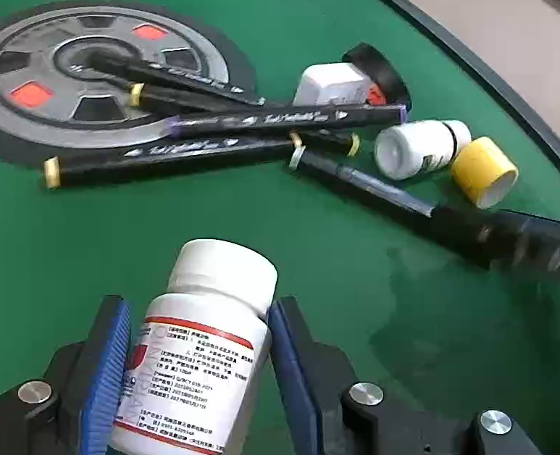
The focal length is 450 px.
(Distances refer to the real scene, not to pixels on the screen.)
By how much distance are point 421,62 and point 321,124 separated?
9.91 inches

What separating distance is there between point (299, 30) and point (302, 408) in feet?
1.313

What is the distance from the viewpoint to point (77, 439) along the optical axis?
65 millimetres

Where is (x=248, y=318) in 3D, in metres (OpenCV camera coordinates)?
(-0.008, 0.023, 0.112)

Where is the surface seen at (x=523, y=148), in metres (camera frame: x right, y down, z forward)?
(0.246, -0.071, 0.391)

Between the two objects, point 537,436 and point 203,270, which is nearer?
point 203,270

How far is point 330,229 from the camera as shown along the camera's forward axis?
0.822 feet

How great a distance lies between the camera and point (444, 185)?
307 mm

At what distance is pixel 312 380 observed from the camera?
0.088 m

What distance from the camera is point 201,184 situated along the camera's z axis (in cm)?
24.3

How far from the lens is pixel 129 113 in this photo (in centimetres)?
26.2

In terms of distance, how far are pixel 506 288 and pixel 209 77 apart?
25.4 cm

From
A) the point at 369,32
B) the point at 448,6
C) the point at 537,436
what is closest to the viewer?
the point at 537,436

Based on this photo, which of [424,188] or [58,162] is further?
[424,188]

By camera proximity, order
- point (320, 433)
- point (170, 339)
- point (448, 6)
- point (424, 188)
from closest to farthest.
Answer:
point (320, 433), point (170, 339), point (424, 188), point (448, 6)

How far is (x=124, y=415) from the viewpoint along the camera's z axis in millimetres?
93

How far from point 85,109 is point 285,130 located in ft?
0.415

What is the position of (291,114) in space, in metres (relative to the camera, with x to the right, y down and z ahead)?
(0.008, -0.067, 0.261)

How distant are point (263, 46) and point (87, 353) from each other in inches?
13.41

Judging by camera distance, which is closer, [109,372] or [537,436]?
[109,372]

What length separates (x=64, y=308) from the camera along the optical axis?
17.4 cm

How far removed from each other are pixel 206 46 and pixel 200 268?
0.279 meters

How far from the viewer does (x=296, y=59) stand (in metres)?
0.369
